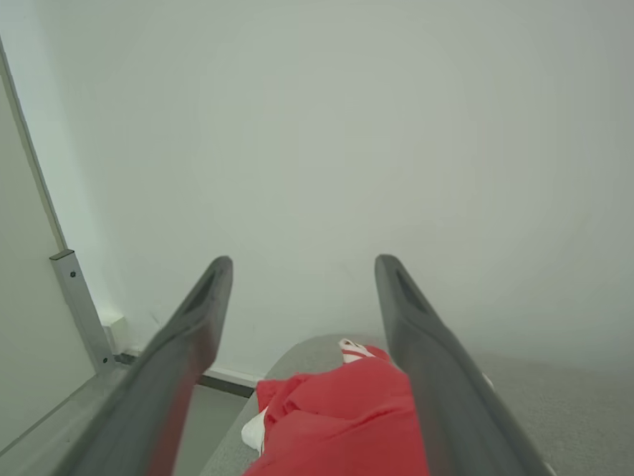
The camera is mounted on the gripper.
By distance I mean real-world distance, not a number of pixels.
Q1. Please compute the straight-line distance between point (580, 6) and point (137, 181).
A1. I'd say 73.5 centimetres.

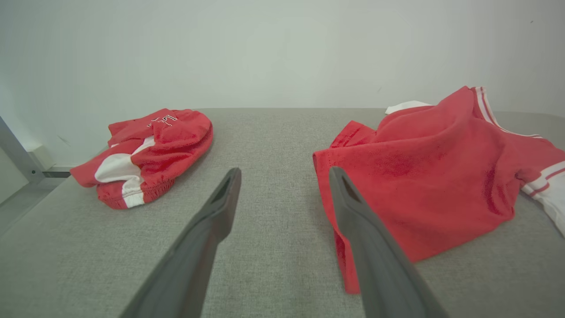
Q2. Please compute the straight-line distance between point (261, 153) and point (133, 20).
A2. I'd say 55.8 centimetres.

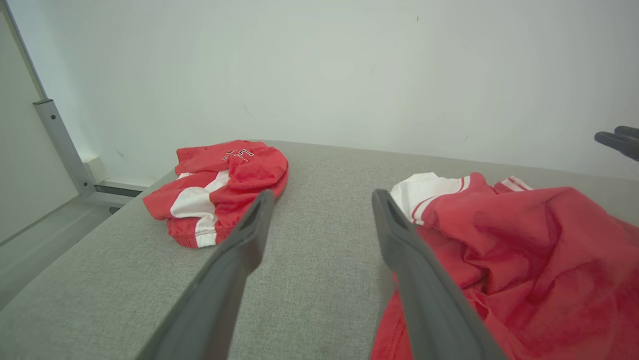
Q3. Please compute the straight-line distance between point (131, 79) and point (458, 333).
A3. I'd say 90.1 centimetres.

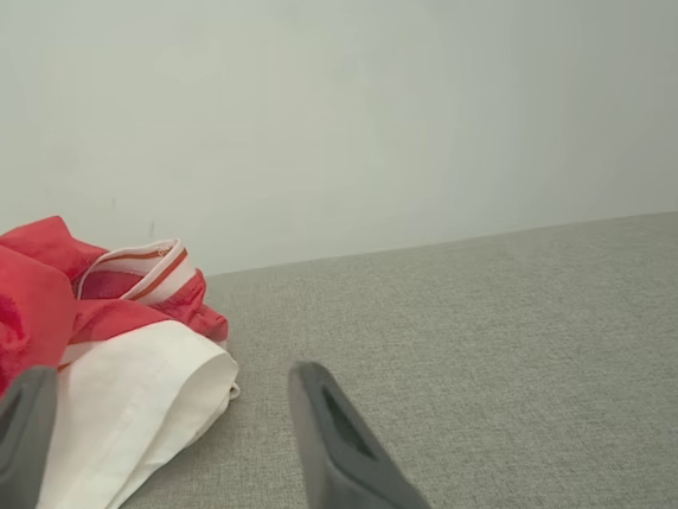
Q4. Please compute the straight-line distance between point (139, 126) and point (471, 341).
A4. I'd say 39.1 centimetres.

